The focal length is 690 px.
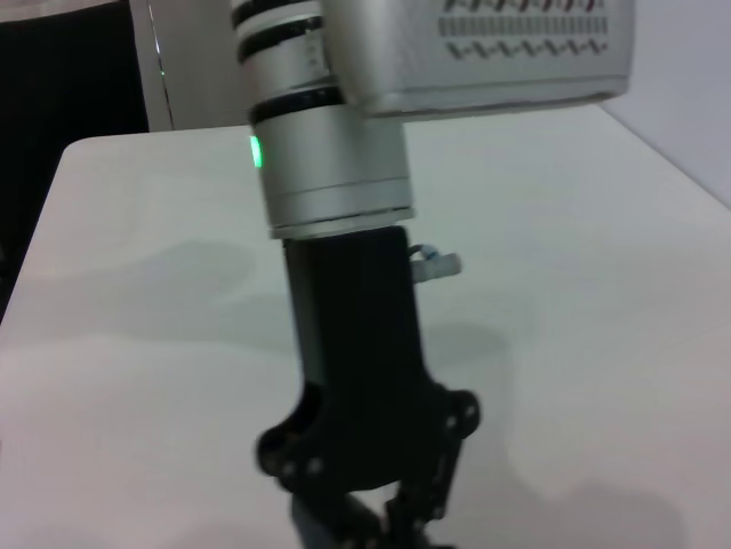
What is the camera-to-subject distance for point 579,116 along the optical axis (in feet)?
2.527

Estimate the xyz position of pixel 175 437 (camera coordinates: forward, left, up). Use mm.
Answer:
(409, 116, -94)

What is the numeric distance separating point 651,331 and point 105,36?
3.792ft

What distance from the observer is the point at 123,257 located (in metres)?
0.557

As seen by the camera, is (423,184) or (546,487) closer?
(546,487)

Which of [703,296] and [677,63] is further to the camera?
[677,63]

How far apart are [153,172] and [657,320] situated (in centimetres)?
47.1

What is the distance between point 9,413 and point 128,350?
7.9cm

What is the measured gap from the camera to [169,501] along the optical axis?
0.373 m

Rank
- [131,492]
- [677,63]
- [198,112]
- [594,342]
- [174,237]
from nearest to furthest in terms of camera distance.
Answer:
[131,492], [594,342], [174,237], [677,63], [198,112]

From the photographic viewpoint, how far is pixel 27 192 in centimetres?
129.5

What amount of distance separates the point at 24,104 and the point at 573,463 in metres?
1.173

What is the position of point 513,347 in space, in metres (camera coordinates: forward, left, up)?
(0.472, -0.096, -0.048)

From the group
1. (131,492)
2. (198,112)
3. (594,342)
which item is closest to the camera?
(131,492)

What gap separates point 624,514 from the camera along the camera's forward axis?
36.9 cm

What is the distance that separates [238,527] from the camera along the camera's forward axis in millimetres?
361

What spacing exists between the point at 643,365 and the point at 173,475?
30.3 centimetres

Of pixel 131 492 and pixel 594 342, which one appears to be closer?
pixel 131 492

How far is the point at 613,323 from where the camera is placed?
0.492m

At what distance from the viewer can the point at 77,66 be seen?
4.145 feet

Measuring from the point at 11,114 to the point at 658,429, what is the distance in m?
1.192

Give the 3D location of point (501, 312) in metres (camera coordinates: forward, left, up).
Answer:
(0.502, -0.093, -0.026)

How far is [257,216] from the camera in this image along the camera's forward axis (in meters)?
0.610
